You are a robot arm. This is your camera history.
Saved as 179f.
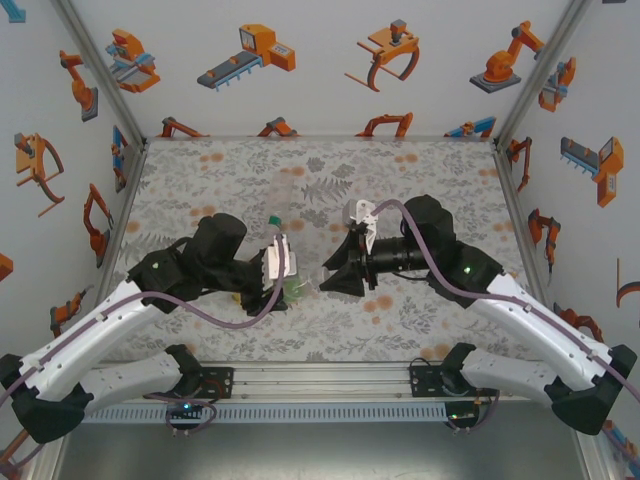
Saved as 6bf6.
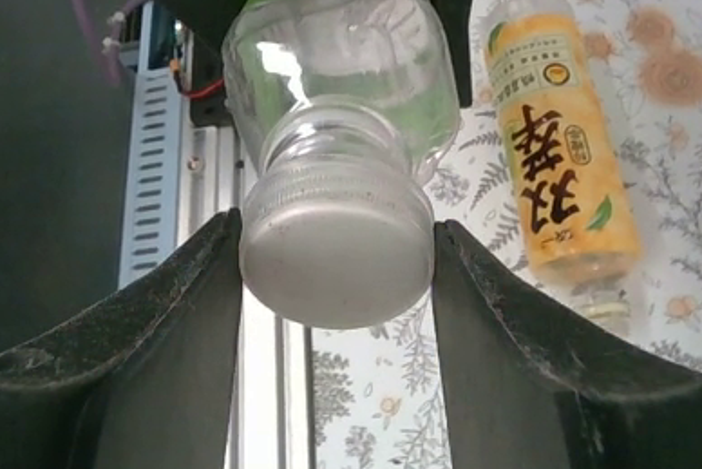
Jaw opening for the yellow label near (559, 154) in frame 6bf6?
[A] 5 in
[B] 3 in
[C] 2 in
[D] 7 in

[C]

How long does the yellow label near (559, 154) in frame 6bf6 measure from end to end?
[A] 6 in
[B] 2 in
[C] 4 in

[A]

